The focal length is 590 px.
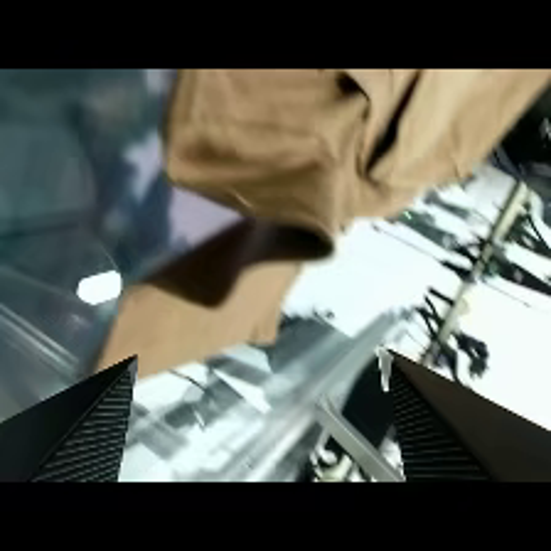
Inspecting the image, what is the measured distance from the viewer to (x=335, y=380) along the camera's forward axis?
70.3cm

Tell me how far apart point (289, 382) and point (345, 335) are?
15.0cm

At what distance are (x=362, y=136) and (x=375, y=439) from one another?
19.73 inches

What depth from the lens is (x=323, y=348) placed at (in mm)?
627

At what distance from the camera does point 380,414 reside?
752 millimetres

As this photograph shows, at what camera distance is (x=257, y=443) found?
21.40 inches

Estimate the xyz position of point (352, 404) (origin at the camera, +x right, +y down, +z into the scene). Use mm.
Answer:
(125, 155, 767)

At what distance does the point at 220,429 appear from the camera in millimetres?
451

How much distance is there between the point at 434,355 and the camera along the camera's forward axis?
3006 mm

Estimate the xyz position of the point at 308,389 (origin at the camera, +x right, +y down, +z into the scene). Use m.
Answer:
(0.056, 0.113, 0.637)

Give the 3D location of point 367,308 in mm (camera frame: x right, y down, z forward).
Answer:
(136, 29, 726)

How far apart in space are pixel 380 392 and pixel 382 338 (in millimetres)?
118

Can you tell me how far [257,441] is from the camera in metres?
0.539

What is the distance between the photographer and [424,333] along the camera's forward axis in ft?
9.956

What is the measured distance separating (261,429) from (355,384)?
0.842 ft

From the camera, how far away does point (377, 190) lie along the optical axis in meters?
0.433
